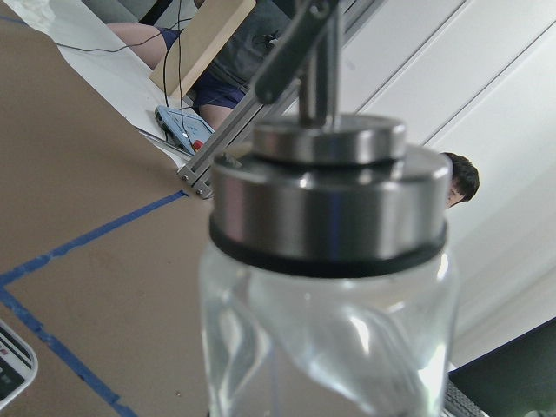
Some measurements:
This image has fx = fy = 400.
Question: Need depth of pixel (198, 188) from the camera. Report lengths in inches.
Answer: 25.7 in

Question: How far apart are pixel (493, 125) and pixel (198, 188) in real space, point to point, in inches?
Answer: 87.0 in

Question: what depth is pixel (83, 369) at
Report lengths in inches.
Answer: 12.2 in

